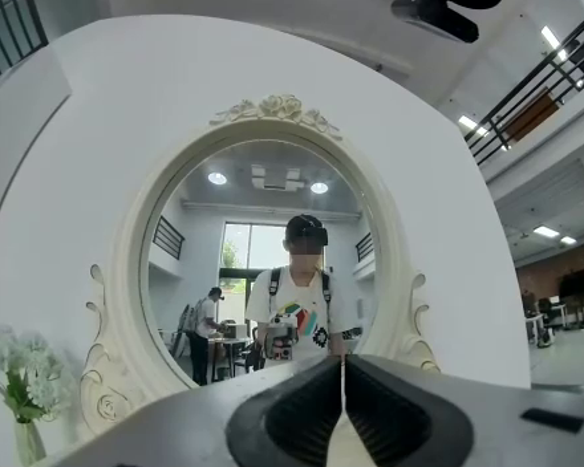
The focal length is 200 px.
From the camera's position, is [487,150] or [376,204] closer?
[376,204]

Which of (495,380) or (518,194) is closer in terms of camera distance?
(495,380)

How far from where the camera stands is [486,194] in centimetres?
60.1

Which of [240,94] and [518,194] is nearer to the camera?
[240,94]

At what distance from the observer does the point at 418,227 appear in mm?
436

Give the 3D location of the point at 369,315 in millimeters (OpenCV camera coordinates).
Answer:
(135, 147, 320)

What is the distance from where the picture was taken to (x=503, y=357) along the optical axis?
12.59 inches

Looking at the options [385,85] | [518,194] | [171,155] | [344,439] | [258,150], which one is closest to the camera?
[344,439]

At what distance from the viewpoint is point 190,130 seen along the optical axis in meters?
0.413

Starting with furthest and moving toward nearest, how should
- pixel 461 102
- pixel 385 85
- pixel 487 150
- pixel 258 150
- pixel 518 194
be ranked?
pixel 461 102, pixel 487 150, pixel 518 194, pixel 385 85, pixel 258 150

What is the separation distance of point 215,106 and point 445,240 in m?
0.699

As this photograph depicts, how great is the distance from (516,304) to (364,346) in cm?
68.8

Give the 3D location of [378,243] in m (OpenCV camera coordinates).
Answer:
(0.172, 0.018, 0.374)

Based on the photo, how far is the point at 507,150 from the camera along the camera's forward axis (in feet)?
4.681

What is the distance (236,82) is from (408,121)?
623 millimetres

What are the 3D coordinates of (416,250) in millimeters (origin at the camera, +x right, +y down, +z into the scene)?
(287, 35, 407)

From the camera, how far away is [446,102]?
2995 mm

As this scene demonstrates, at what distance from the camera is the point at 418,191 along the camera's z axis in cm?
49.1

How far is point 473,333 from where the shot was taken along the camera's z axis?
1.126 feet

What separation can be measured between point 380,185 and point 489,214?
1.922 feet

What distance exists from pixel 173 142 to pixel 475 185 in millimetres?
1012

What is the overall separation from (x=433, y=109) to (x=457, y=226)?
0.771 metres

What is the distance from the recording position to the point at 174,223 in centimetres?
38.1
